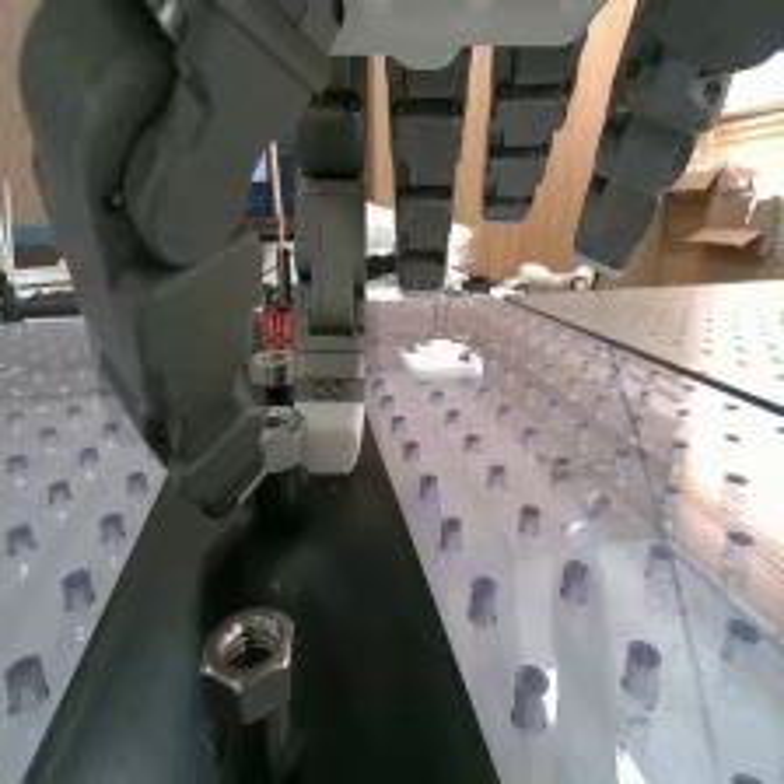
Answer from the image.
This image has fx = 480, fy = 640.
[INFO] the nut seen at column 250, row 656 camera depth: 7 cm.
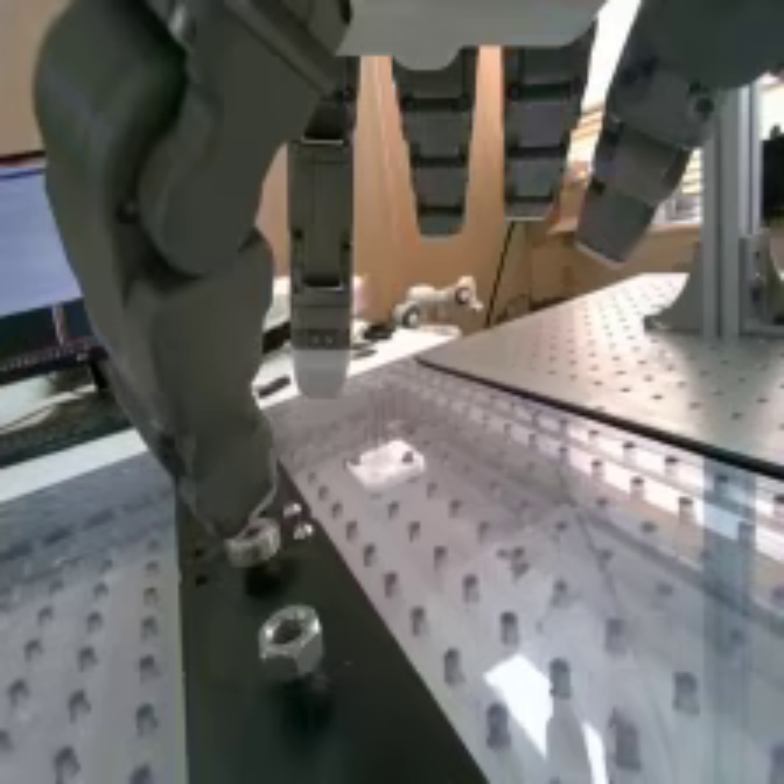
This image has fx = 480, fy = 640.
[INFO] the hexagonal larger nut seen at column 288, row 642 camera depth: 15 cm.
